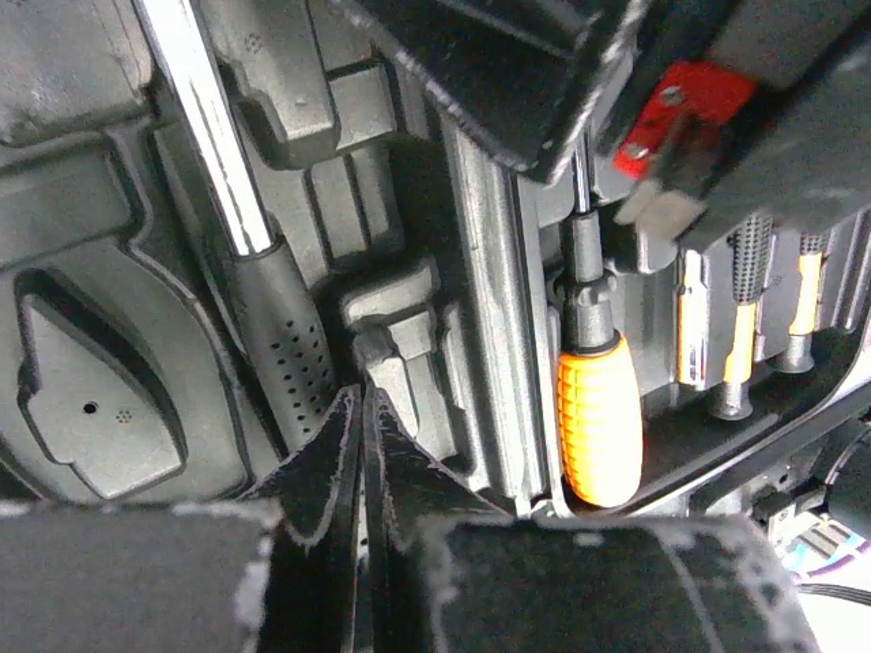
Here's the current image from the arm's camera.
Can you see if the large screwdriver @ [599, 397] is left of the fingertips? No.
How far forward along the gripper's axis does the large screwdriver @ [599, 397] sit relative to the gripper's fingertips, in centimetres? 1.6 centimetres.
